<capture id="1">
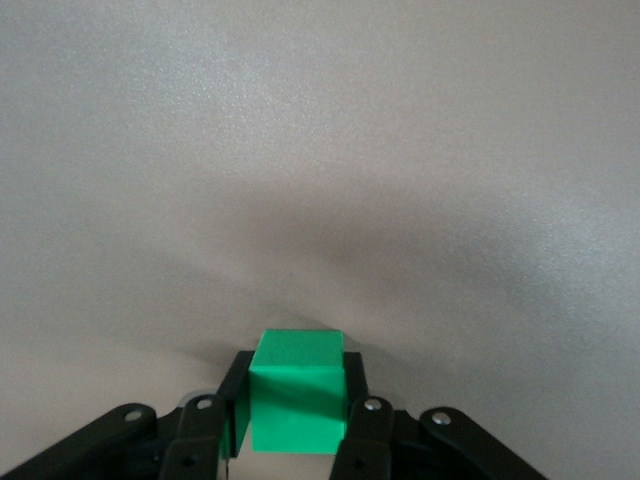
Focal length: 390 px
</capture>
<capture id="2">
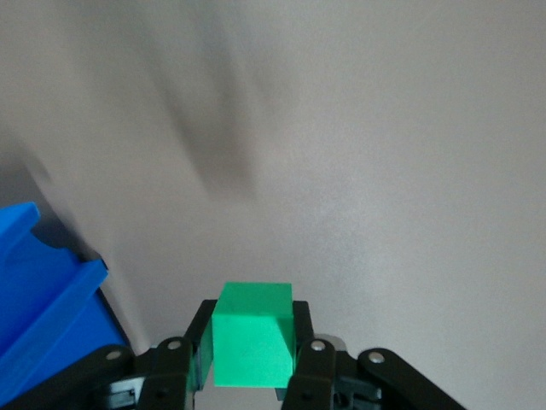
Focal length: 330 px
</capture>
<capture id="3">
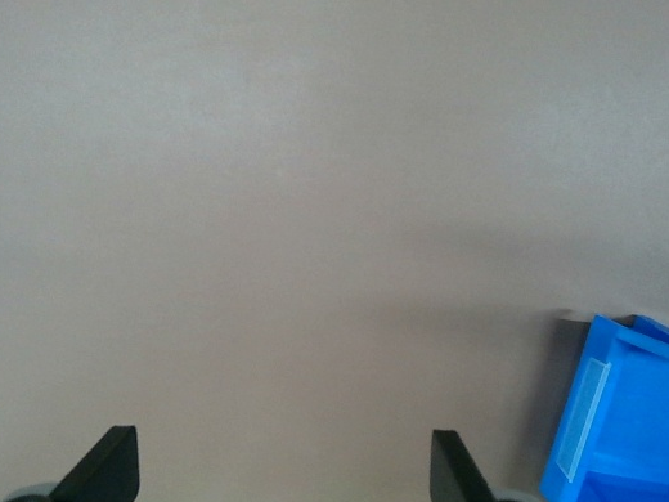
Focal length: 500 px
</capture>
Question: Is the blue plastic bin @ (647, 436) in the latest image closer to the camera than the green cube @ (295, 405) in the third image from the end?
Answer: no

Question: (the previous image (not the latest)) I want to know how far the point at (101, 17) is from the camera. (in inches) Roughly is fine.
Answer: 8

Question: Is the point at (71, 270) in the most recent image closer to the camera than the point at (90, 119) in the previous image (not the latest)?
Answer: no

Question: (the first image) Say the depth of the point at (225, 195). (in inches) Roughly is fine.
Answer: 6

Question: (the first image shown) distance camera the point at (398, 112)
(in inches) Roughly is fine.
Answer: 5

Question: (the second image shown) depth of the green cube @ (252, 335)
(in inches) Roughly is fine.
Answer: 5

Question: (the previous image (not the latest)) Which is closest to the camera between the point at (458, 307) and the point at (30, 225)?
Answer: point at (30, 225)

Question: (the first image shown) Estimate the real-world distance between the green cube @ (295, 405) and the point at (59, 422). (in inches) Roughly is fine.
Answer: 4

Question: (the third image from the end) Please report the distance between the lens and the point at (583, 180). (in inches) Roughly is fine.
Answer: 5

